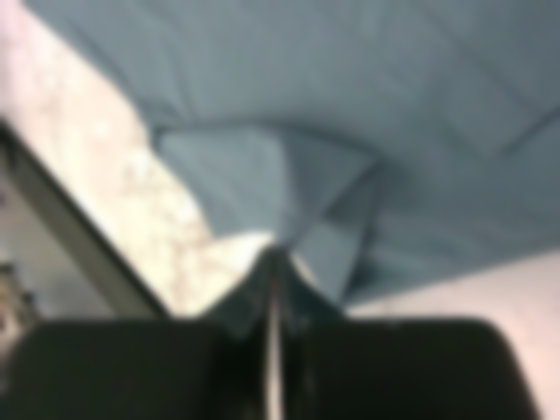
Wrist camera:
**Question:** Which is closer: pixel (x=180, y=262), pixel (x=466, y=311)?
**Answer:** Pixel (x=466, y=311)

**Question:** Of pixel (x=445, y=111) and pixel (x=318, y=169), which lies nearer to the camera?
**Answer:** Pixel (x=445, y=111)

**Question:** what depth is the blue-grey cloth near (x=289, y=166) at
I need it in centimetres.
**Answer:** About 20.0 cm

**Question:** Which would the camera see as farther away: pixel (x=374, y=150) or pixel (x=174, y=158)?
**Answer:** Pixel (x=174, y=158)

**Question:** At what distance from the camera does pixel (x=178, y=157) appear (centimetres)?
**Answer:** About 28.1 cm

